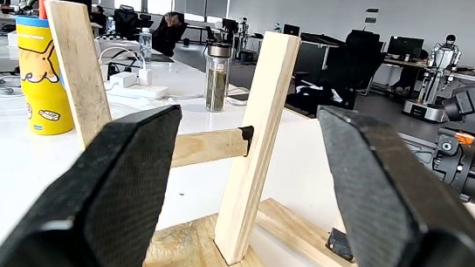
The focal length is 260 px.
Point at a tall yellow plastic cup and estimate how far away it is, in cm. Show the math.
Location: (40, 77)
Opposite edges: (28, 17), (54, 135)
Span in pixels = √((54 - 28)² + (135 - 17)²) = 121 px
Physical span ≈ 20.8 cm
Depth = focal length · physical span / span in pixels = 260 · 20.8 / 121 = 44.7 cm
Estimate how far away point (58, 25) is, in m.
0.145
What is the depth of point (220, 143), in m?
0.229
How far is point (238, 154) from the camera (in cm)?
24.1
